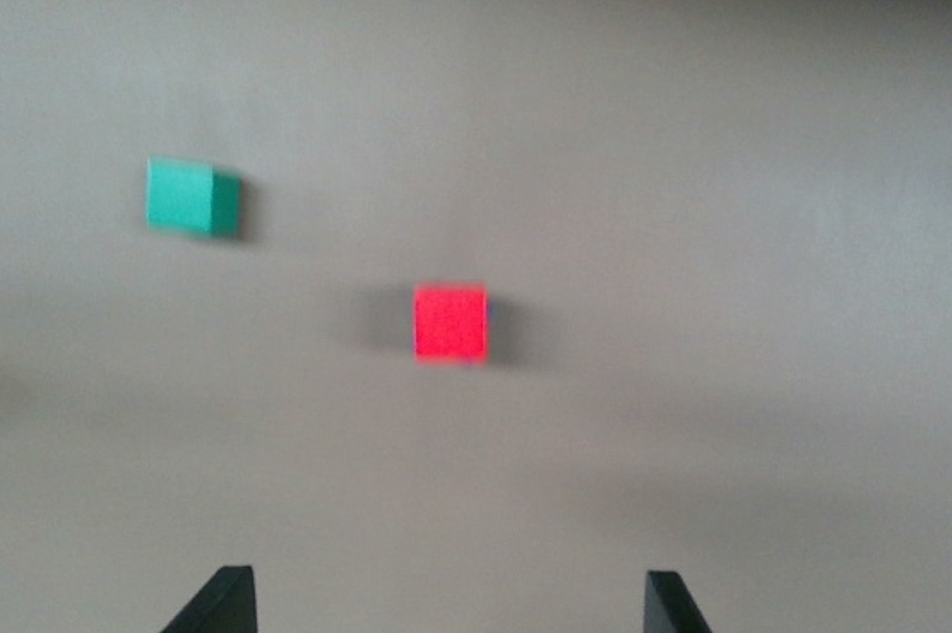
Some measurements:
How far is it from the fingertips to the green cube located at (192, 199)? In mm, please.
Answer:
~428 millimetres
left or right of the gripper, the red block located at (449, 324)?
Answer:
left
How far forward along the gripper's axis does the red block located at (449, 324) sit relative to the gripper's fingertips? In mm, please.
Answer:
~342 millimetres
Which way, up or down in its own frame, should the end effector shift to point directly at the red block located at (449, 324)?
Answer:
up
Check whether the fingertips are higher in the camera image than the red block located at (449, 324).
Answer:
no
